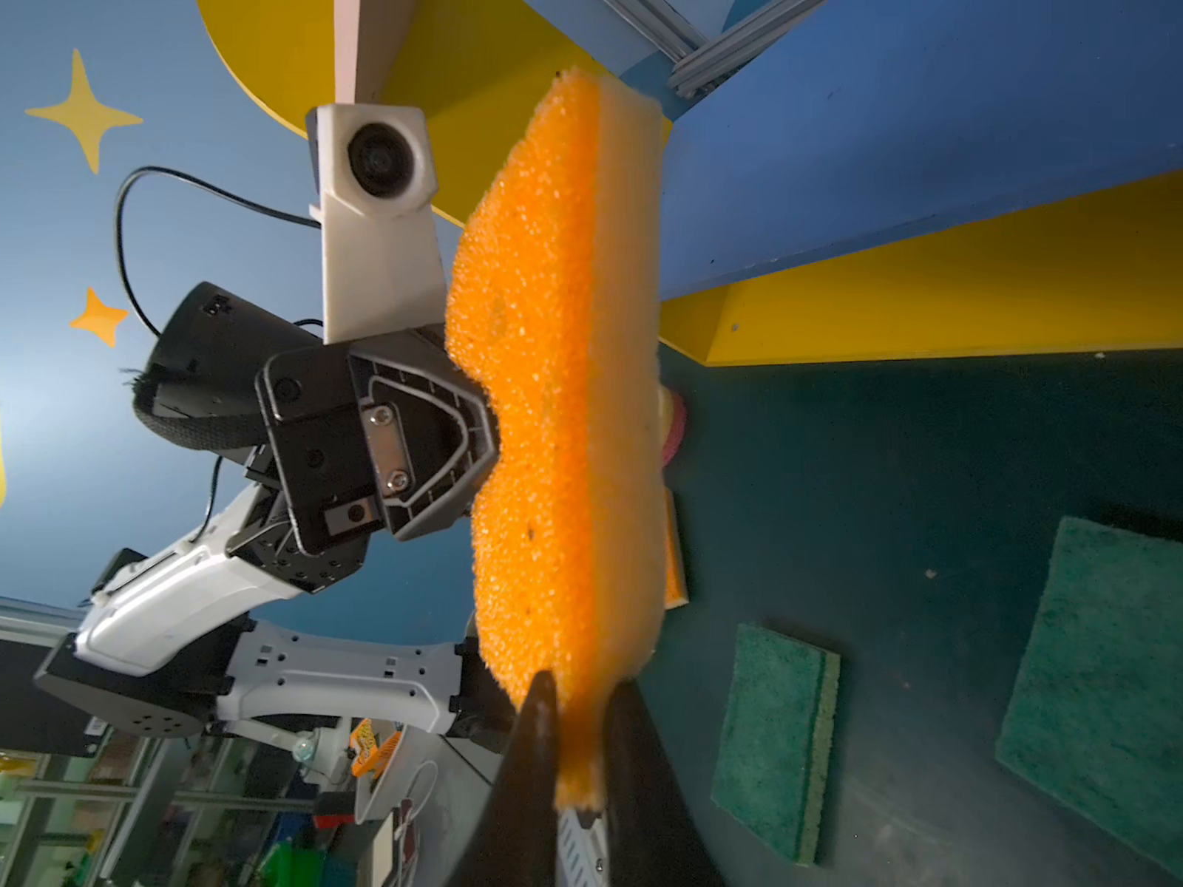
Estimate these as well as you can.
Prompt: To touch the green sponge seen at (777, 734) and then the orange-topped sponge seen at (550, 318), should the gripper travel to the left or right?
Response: left

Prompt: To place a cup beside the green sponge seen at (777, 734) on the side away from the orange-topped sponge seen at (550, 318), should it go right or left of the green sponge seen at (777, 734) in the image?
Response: right

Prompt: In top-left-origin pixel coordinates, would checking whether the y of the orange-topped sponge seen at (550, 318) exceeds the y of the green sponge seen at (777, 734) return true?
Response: no

